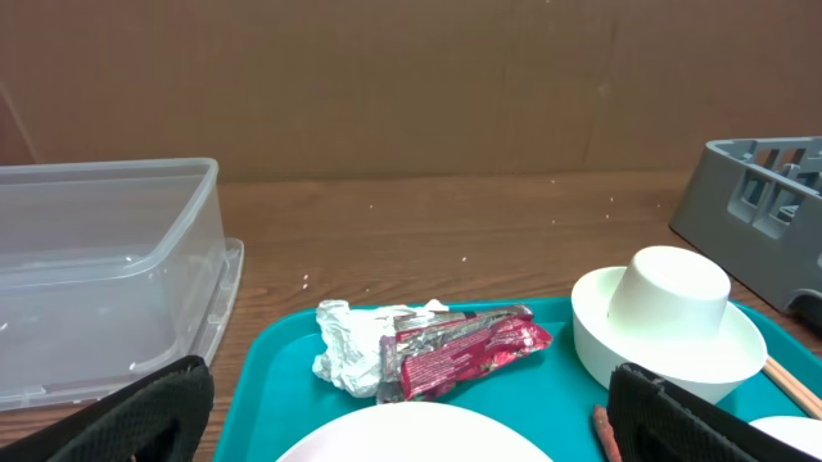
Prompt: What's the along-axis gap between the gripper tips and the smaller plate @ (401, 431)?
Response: It's 9.5 cm.

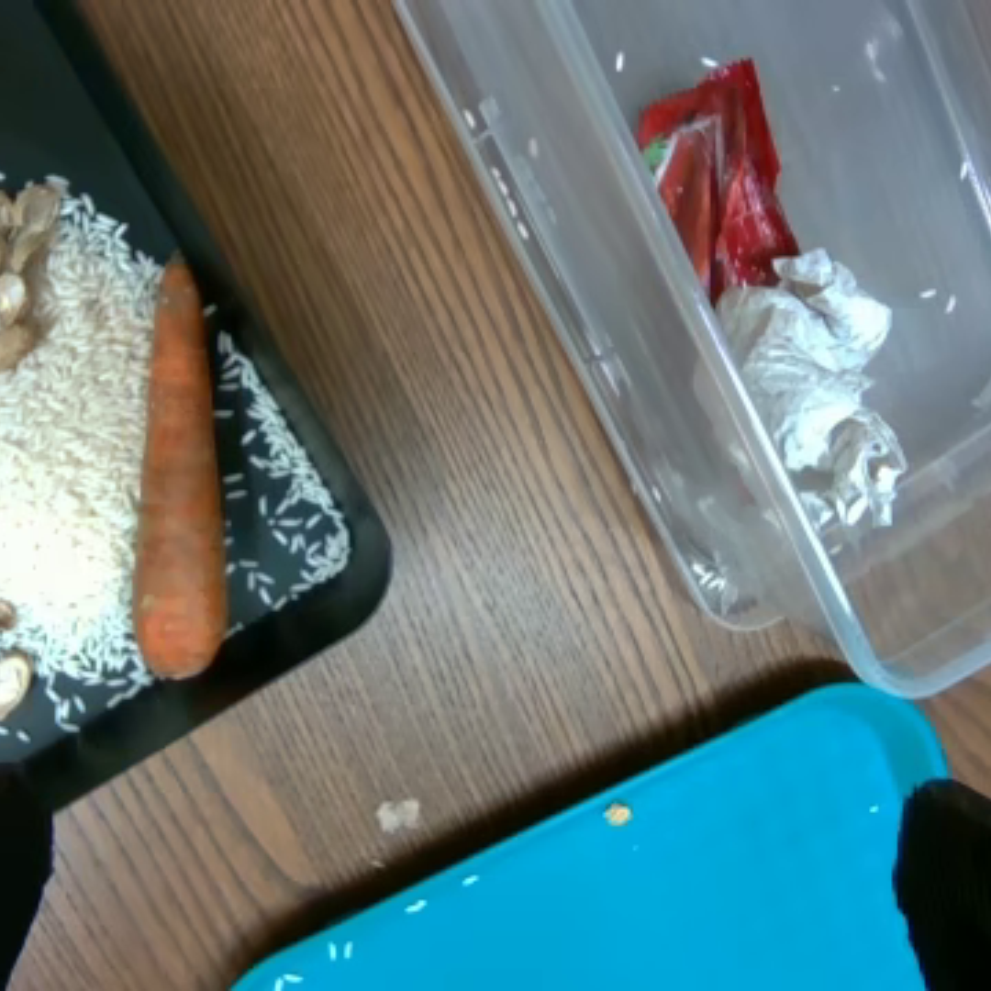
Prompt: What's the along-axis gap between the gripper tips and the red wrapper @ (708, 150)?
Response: It's 24.0 cm.

